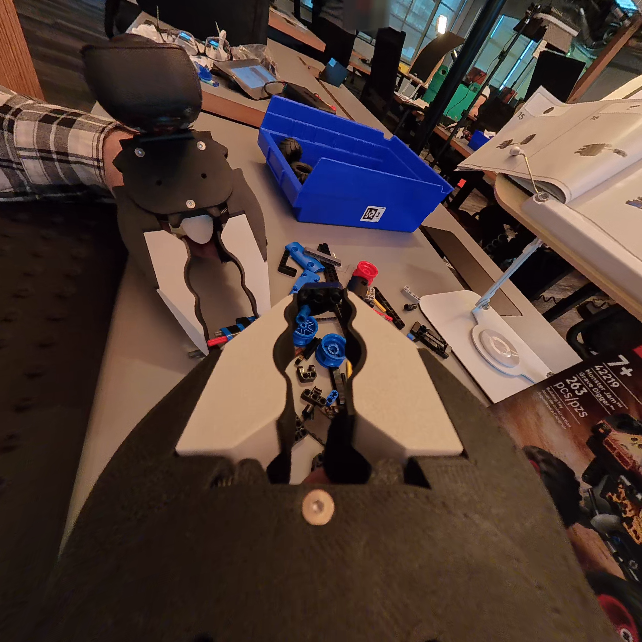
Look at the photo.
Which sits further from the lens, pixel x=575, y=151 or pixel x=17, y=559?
Pixel x=575, y=151

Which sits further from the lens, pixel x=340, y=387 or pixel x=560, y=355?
Pixel x=560, y=355

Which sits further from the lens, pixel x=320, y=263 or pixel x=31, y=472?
Pixel x=320, y=263

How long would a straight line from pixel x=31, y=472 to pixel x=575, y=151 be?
51.0 cm

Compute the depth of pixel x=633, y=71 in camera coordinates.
484.4 cm

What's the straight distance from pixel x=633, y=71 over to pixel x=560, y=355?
819.2 cm

